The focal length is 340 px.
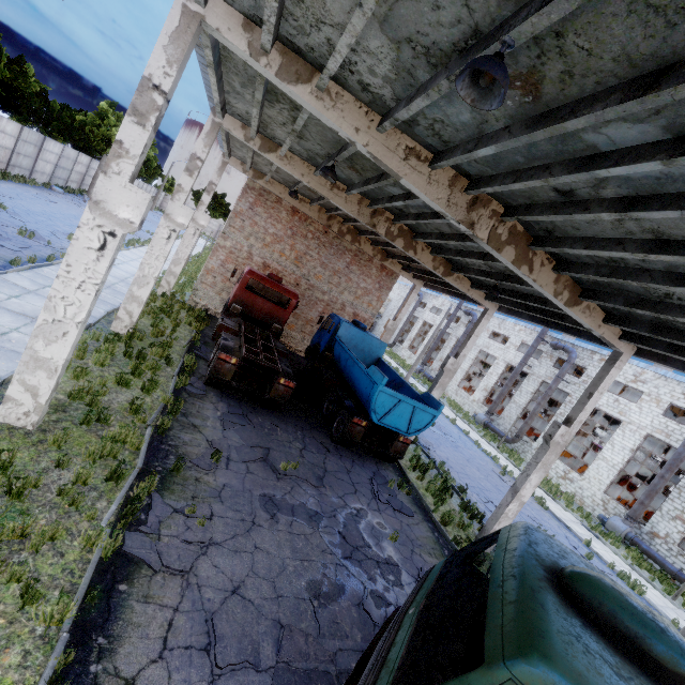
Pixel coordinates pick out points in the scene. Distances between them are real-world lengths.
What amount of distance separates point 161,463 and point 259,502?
2298mm

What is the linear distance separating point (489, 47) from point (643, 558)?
2841cm

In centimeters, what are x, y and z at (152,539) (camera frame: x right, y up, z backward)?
(-315, -327, -567)

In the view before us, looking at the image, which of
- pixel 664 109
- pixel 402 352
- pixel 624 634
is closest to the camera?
pixel 624 634

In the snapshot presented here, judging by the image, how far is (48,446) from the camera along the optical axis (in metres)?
6.23

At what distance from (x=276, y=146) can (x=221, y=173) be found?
7.31 meters

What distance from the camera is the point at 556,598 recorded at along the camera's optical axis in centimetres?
308

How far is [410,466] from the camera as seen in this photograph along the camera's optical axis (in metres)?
14.2

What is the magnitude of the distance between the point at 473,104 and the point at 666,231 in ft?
13.9

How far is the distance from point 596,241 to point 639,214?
1.71 m

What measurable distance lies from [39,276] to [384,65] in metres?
13.9

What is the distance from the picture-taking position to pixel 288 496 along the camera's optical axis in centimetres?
855

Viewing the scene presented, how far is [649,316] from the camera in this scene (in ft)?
27.0

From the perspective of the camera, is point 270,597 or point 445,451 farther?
point 445,451

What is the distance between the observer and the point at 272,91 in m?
7.64

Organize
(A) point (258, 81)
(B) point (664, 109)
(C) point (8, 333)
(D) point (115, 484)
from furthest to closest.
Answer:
(C) point (8, 333) → (A) point (258, 81) → (D) point (115, 484) → (B) point (664, 109)

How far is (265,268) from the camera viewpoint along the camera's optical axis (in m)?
19.9

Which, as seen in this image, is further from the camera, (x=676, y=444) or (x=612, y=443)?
(x=612, y=443)

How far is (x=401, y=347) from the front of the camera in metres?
54.4

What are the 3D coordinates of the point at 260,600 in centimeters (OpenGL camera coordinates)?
(-136, -430, -570)

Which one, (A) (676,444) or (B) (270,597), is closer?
(B) (270,597)

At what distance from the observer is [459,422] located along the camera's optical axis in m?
30.3

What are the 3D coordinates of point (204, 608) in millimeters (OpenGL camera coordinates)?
(-2061, -3986, -5133)
